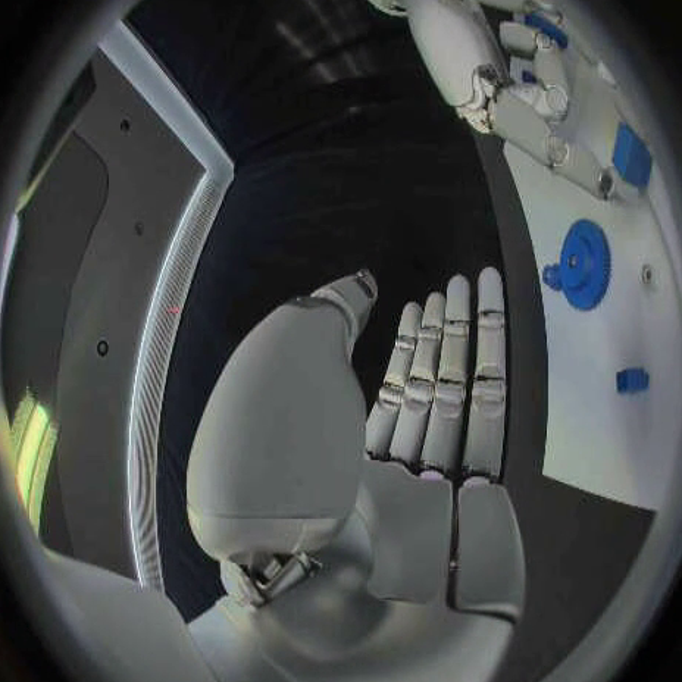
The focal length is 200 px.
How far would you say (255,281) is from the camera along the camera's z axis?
0.788 metres

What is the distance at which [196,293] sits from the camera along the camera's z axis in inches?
37.19

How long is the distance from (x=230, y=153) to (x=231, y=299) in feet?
3.830

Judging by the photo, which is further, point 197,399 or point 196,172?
point 196,172

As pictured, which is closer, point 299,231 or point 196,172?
point 299,231

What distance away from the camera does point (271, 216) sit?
871mm

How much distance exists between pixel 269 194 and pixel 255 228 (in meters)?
0.190

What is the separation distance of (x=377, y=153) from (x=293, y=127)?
2.179ft

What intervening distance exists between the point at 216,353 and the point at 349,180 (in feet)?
2.706

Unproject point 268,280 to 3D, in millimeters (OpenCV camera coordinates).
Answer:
(-295, -198, 763)

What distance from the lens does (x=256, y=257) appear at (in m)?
0.825

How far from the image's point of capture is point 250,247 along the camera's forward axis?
863 millimetres

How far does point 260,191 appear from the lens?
97.2 centimetres

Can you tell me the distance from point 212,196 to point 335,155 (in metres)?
0.948

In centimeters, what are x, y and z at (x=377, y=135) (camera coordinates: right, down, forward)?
(16.6, -78.9, 75.3)

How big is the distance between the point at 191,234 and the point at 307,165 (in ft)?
2.701

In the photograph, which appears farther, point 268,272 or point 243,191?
point 243,191

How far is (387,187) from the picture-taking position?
65.8 centimetres

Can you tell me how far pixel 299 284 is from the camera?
2.303ft

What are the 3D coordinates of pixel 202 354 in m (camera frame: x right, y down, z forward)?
(-0.653, 0.051, 0.804)

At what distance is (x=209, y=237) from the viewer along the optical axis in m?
1.075
